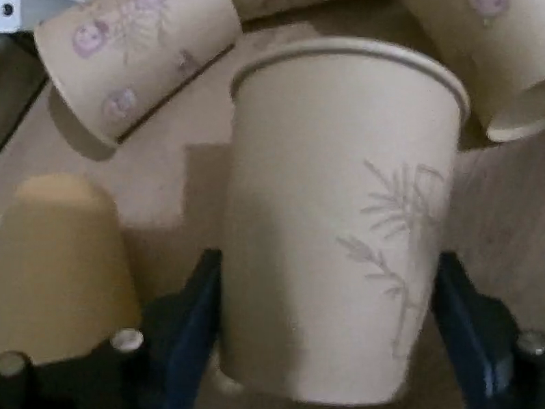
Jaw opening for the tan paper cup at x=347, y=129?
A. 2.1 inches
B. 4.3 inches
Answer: A.
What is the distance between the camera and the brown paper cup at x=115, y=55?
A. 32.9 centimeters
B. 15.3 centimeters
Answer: B.
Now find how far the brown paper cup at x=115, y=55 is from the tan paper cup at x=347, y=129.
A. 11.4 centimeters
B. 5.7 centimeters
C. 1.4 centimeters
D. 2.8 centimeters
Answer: A.
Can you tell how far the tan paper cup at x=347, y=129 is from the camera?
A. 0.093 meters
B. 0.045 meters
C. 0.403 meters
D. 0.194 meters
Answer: A.
